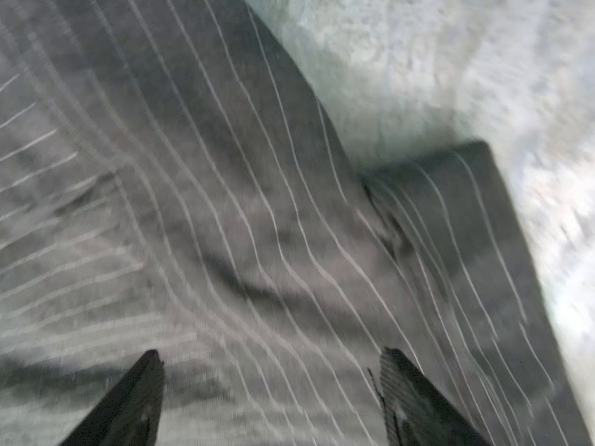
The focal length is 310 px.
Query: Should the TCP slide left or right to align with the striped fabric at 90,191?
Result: left
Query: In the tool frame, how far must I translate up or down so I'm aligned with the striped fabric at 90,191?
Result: up 2.8cm
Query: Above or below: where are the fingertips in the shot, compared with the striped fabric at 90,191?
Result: below
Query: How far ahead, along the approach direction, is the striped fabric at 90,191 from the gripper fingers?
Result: 5.6cm
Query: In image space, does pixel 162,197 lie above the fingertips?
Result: yes
